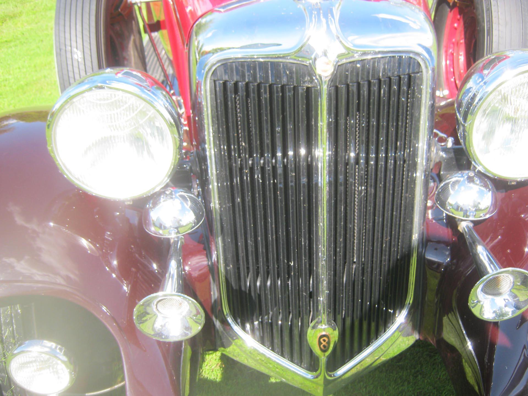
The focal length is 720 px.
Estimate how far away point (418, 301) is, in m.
1.568
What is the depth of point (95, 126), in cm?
132.3
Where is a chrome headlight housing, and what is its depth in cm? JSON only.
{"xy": [116, 133], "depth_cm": 132.9}
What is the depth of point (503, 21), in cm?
197.3
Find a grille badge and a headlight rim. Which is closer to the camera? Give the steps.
Grille badge: pixel (322, 337), depth ~ 149.0 cm
Headlight rim: pixel (139, 92), depth ~ 129.1 cm
Depths: 129.1 < 149.0
Closer: headlight rim
